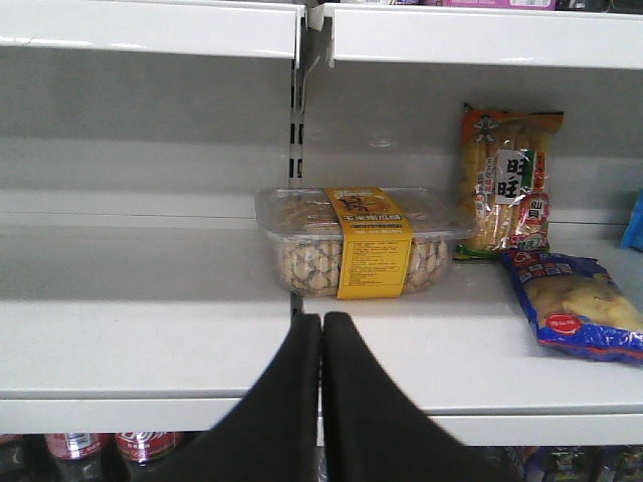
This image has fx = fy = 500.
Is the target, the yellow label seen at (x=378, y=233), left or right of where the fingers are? Hmm, right.
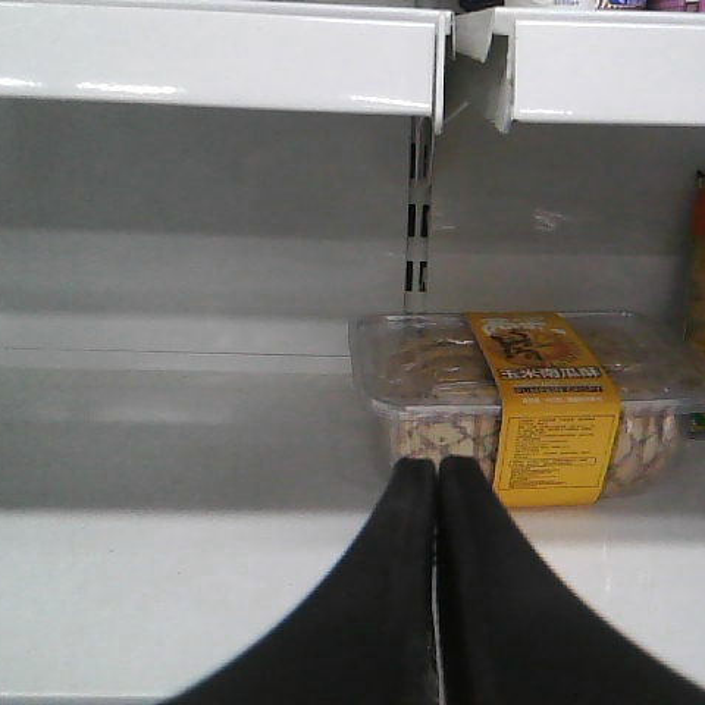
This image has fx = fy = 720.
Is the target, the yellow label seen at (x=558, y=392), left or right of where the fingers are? Hmm, right.
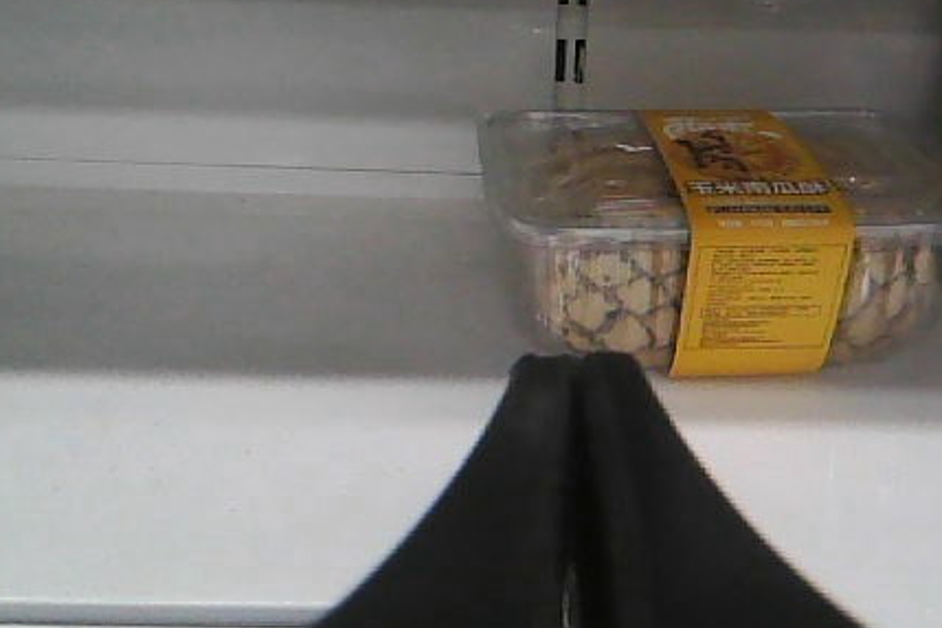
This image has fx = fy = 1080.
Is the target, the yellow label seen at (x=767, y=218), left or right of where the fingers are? Hmm, right.
